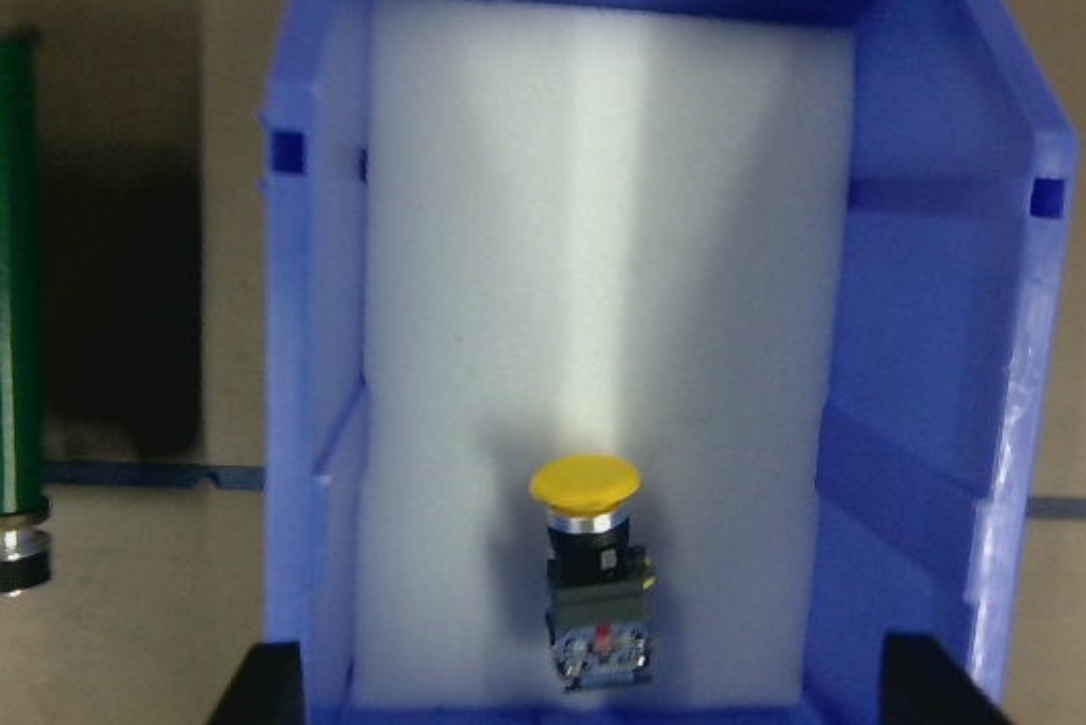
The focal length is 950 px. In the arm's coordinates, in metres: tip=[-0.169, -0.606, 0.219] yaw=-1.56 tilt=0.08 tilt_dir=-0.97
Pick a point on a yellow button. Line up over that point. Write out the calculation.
Yellow button: at (578, 485)
Going straight down, the gripper lands at: (516, 437)
Error right in the picture ≈ 0.020 m
Error up in the picture ≈ -0.015 m
Picture right, in the arm's axes = (cos(yaw), sin(yaw)) = (cos(-1.56), sin(-1.56)) = (0.011, -1.000)
Picture up, in the arm's axes = (-sin(yaw), cos(yaw)) = (1.000, 0.011)
Move = error right × picture right + error up × picture up = 0.020 × (0.011, -1.000) + (-0.015) × (1.000, 0.011) = (-0.015, -0.020) m
New position = tip + move = (-0.169, -0.606) + (-0.015, -0.020) = (-0.184, -0.626) m
Distance to move = √((-0.015)² + (-0.020)²) = 0.025 m
Already lined up (within 0.02 m)? 0.025 ≥ 0.02, so no
